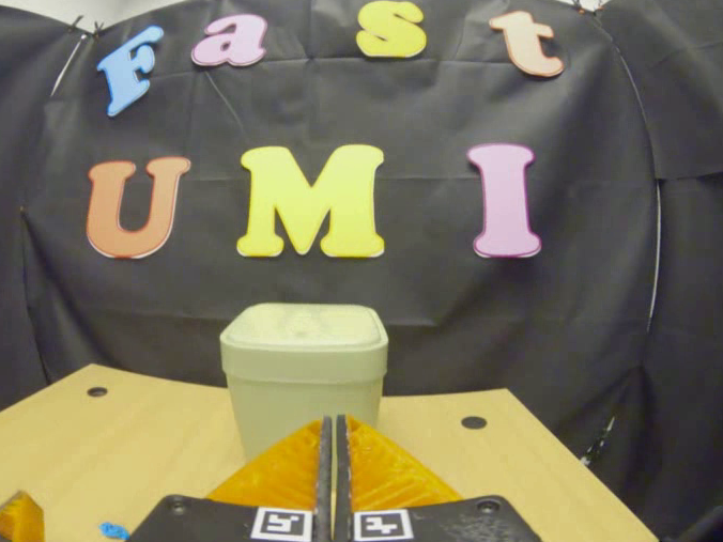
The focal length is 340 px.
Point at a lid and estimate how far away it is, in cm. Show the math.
Position in the image: (304, 327)
Edge pixels: (220, 340), (386, 345)
Size in the image = sqrt((386 - 220)**2 + (345 - 340)**2) = 166 px
Actual size ~ 19.0 cm
Distance from the camera = focal length * actual size / size in the image = 340 * 19.0 / 166 = 38.9 cm
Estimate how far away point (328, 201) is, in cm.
76.7
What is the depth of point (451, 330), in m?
0.753
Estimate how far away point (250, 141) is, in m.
0.770
